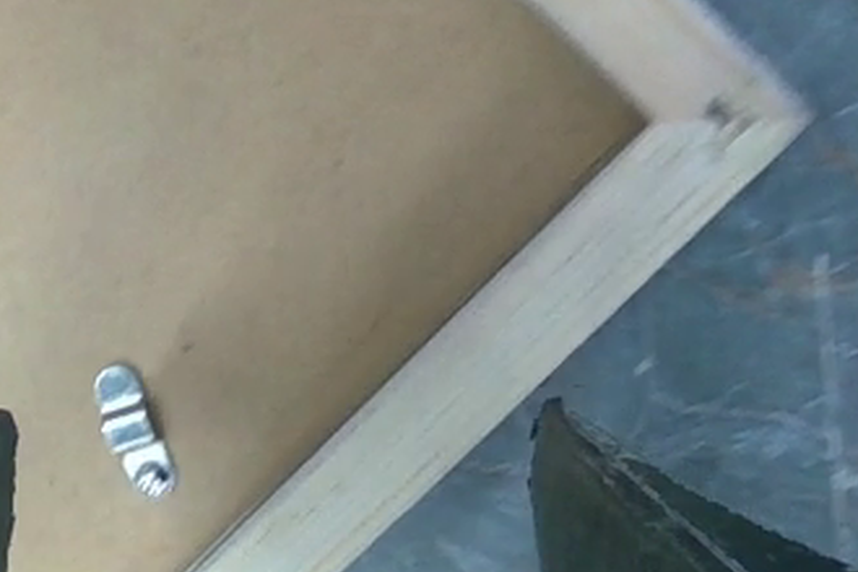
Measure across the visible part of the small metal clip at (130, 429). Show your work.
Real size: about 2.3 cm
Endpoints: (107, 370), (157, 498)
Size in the image = sqrt((157 - 107)^2 + (498 - 370)^2) = 137 px
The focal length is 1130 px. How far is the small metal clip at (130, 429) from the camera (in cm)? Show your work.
Depth = focal length * real size / size in the image = 1130 * 2.3 / 137 = 19.0 cm
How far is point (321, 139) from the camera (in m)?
0.176
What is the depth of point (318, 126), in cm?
17.5
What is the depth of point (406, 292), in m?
0.178
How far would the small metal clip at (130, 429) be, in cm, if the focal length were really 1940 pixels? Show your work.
Depth = focal length * real size / size in the image = 1940 * 2.3 / 137 = 32.6 cm
